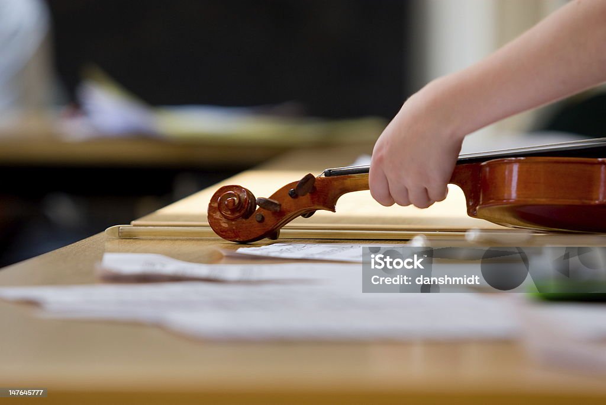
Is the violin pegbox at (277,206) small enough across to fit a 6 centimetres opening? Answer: yes
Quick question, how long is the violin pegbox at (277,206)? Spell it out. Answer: fourteen centimetres
